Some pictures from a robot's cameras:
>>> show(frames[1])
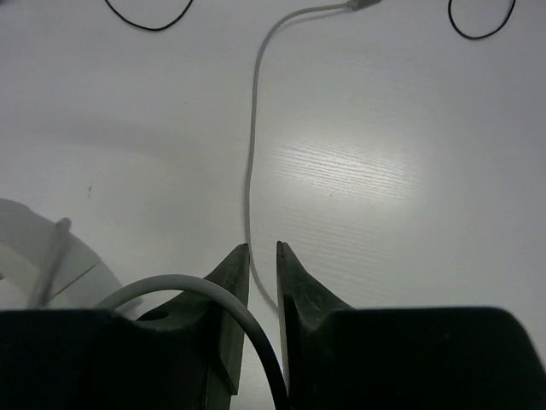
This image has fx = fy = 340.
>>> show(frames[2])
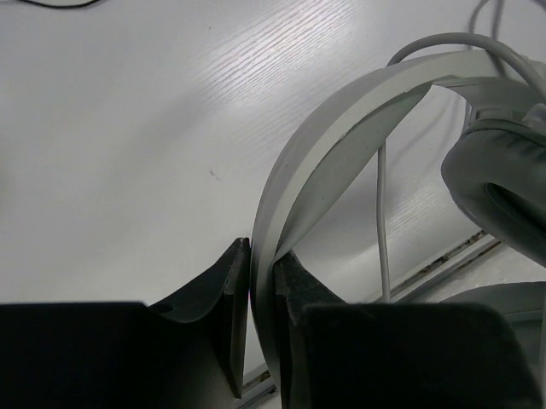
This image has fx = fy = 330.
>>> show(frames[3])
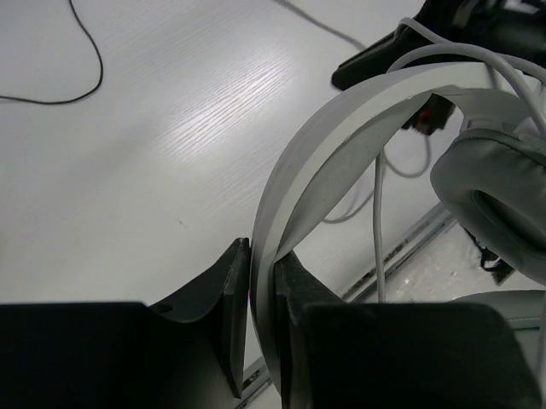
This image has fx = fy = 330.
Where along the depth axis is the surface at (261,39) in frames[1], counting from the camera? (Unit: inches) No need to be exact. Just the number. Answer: 15
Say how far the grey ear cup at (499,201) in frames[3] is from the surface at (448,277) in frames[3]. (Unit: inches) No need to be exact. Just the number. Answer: 13
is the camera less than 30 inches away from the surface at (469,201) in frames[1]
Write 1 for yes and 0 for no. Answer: 1
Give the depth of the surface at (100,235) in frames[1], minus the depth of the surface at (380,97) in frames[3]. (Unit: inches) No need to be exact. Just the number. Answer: 9
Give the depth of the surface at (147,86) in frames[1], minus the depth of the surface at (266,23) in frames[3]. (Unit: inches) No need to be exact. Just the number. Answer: -3
